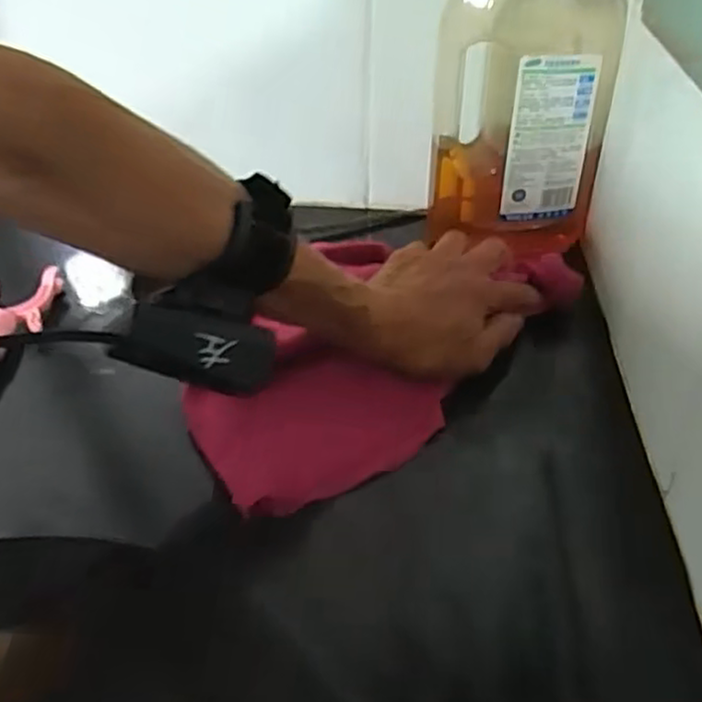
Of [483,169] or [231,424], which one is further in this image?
[483,169]

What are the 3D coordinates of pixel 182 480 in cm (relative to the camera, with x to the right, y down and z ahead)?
(-15.5, 11.9, 73.5)

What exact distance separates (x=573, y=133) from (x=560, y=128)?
0.01 m

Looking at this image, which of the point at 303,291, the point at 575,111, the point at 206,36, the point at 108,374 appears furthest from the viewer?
the point at 108,374

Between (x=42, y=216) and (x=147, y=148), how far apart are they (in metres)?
0.05

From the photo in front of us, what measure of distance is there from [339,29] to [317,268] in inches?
8.72

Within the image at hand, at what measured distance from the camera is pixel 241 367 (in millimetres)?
347

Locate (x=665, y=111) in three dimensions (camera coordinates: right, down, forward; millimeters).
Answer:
(205, -155, 435)

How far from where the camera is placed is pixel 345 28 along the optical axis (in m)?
0.48

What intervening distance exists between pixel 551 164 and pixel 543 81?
6.0cm

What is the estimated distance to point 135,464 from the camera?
0.73m

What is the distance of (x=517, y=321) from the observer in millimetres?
456

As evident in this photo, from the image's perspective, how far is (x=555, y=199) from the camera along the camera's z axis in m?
0.49

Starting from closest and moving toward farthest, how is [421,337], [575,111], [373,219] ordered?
[421,337] → [575,111] → [373,219]

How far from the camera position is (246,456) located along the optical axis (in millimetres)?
383

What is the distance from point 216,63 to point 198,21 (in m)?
0.03

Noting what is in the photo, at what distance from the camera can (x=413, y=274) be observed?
43.5 cm

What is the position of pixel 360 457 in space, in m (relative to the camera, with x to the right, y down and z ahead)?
(0.007, 0.054, 0.386)

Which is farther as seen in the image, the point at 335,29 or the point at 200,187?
the point at 335,29

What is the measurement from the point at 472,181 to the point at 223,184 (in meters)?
0.21

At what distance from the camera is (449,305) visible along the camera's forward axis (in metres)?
0.41

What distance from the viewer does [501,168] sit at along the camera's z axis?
469 millimetres

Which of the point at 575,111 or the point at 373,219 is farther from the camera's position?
the point at 373,219
